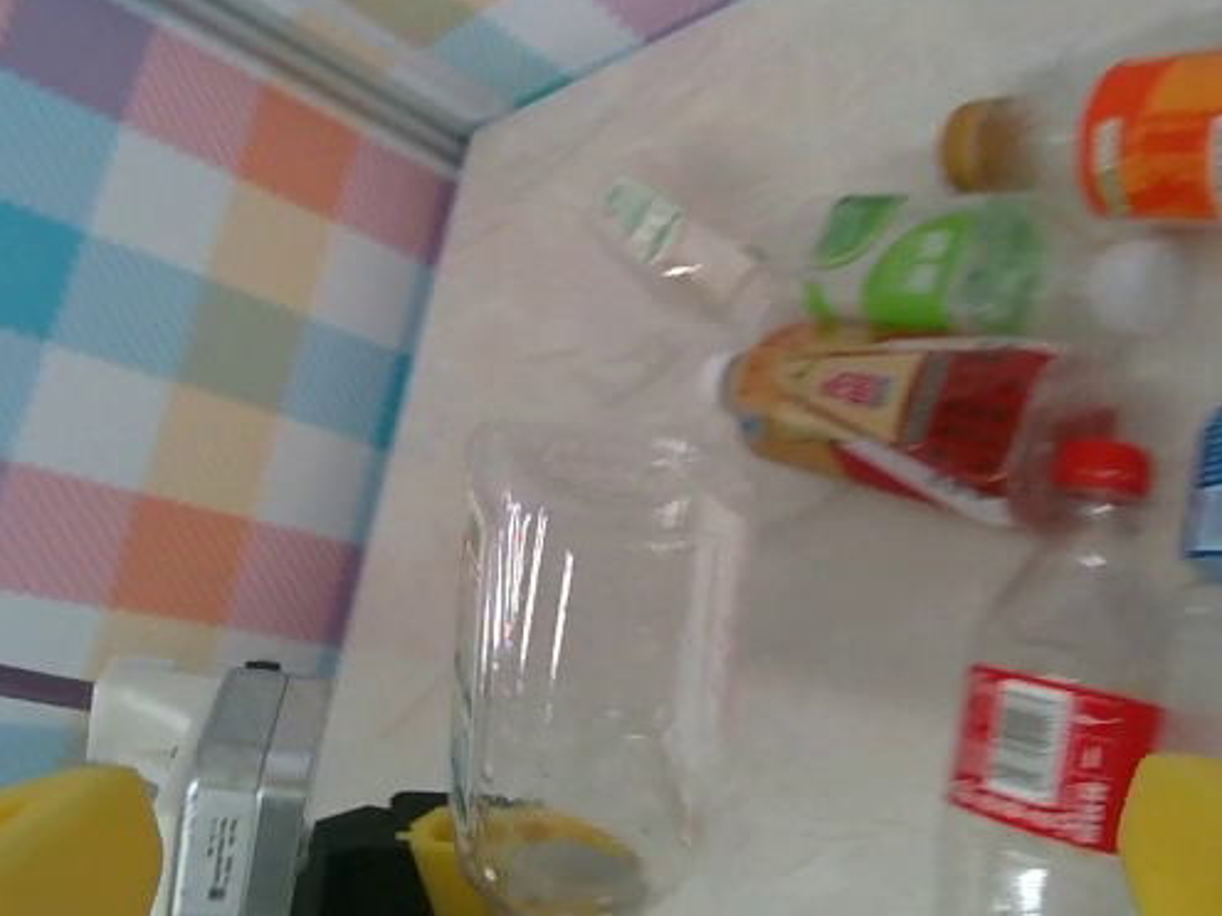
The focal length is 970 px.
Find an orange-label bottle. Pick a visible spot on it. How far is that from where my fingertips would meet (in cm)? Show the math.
Where the fingertips would meet: at (635, 811), depth ≈ 9.3 cm
Orange-label bottle: at (1205, 134), depth ≈ 30.3 cm
Forward = object depth − fingertip depth = 30.3 − 9.3 = 21.0 cm
Right of the fingertips ≈ 18.3 cm
Down from the fingertips ≈ -13.3 cm
Straight-line distance = √(forward² + right² + down²) = √(21.0² + 18.3² + (-13.3)²) = 30.9 cm
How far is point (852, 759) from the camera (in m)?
0.400
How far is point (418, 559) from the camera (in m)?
0.704
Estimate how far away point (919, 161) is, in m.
0.464
